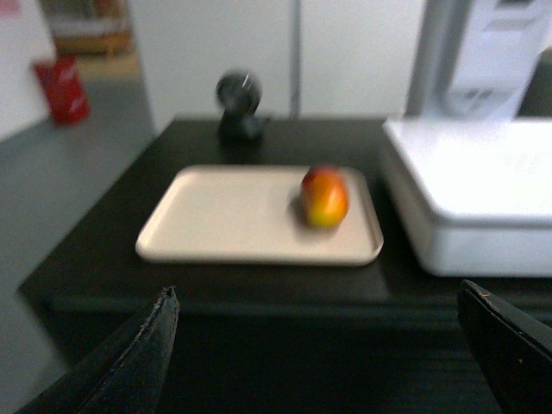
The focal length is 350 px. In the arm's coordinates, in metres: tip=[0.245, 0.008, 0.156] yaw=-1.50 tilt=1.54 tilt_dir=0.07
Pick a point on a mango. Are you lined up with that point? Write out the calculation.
Mango: pixel (323, 197)
Spot straight below the gripper: below the picture
Error right in the picture ≈ 0.046 m
Error up in the picture ≈ 0.308 m
Picture right, in the arm's axes = (cos(yaw), sin(yaw)) = (cos(-1.50), sin(-1.50)) = (0.071, -0.997)
Picture up, in the arm's axes = (-sin(yaw), cos(yaw)) = (0.997, 0.071)
Move = error right × picture right + error up × picture up = 0.046 × (0.071, -0.997) + 0.308 × (0.997, 0.071) = (0.310, -0.024) m
Target = tip + move = (0.245, 0.008) + (0.310, -0.024) = (0.555, -0.016) m
Distance to move = √(0.310² + (-0.024)²) = 0.311 m
Lined up (within 0.02 m)? 0.311 ≥ 0.02, so no
